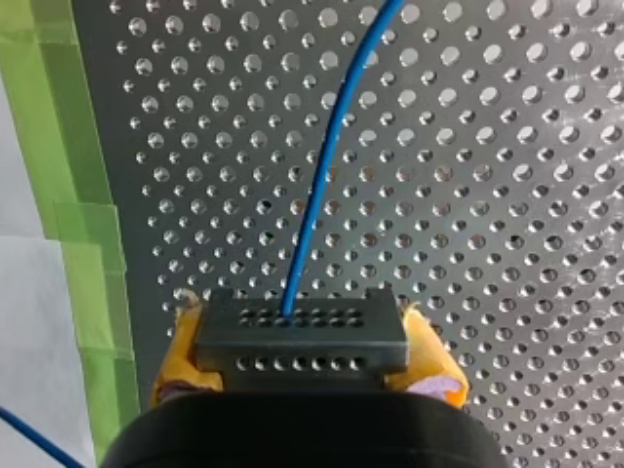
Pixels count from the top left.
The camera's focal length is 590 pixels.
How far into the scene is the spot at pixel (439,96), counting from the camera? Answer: Looks like 30.4 cm.
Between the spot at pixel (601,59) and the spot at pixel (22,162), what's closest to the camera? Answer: The spot at pixel (601,59) is closer to the camera.
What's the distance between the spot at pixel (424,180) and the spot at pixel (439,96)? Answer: About 4.5 cm apart.
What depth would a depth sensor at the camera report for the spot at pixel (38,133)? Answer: Around 33.9 cm.
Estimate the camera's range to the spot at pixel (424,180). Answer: Depth: 32.2 cm.
